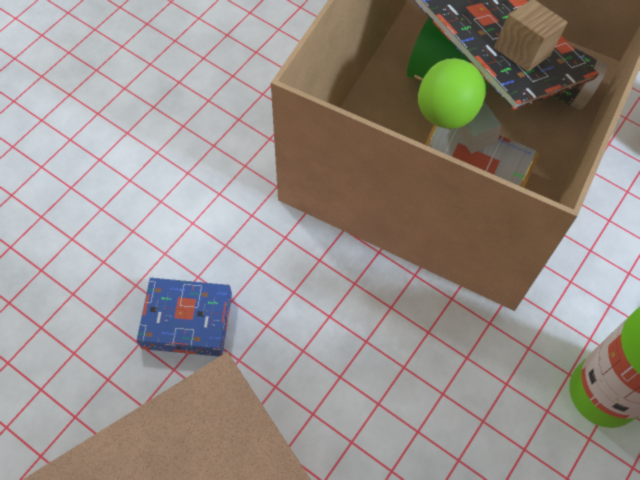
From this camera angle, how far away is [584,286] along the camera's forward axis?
2.850 feet

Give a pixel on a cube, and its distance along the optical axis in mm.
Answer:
(530, 34), 778 mm

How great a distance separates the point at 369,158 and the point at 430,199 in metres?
0.072

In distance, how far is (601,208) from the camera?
915 mm

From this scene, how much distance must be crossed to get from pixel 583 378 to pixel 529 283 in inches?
4.26

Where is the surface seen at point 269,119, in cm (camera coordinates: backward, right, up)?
(-96.4, -6.3, 15.1)

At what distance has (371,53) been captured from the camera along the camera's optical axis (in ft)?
3.269

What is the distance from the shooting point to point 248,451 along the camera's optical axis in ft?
2.371

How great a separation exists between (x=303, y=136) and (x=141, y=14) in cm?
40.7

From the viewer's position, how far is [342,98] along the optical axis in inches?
37.83

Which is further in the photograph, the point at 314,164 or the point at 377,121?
the point at 377,121

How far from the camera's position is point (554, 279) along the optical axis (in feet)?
2.860

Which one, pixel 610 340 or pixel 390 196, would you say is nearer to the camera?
pixel 610 340

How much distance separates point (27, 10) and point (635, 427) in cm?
91.2

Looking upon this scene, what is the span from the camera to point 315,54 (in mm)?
785

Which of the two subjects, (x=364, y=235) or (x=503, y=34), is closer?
(x=503, y=34)

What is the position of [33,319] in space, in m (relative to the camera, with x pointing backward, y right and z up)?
(-0.839, -0.312, -0.087)

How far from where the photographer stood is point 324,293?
33.82 inches
